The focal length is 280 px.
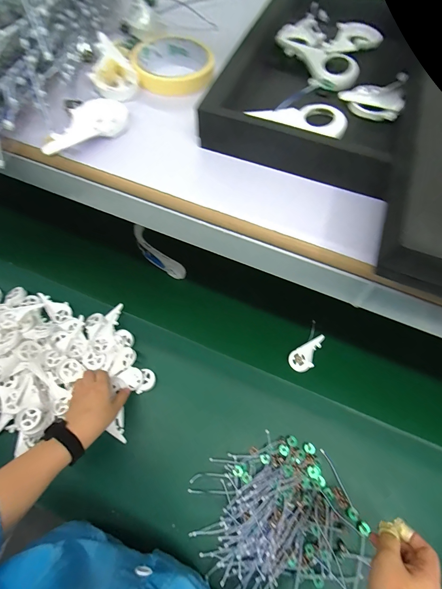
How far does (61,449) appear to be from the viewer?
414mm

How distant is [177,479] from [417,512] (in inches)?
17.84

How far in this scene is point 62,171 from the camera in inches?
11.10

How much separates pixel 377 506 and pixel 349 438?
12.1cm

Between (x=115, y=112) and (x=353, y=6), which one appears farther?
(x=353, y=6)

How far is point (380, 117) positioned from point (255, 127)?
13.4cm

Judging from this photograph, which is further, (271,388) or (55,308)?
(55,308)

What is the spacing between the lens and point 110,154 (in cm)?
28.8

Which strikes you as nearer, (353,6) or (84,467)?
(353,6)

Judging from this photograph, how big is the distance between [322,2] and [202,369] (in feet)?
2.014

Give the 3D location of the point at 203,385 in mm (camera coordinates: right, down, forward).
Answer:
(-38, 194, 605)

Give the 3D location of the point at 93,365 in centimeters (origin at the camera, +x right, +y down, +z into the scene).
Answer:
(-26.8, 15.0, 60.1)

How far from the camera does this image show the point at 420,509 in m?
0.534

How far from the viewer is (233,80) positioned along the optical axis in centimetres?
25.7

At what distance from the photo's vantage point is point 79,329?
643 millimetres

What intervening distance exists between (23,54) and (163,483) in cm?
63.8

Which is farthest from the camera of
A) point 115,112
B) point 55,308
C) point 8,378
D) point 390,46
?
point 55,308

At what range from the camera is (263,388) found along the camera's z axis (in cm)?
58.4

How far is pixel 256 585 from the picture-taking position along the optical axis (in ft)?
1.489

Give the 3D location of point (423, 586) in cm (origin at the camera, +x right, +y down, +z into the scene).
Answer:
(23.2, 33.4, 32.6)

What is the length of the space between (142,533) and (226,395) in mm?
275

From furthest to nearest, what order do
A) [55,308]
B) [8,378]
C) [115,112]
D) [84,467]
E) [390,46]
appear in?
[55,308]
[8,378]
[84,467]
[390,46]
[115,112]

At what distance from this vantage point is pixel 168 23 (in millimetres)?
358
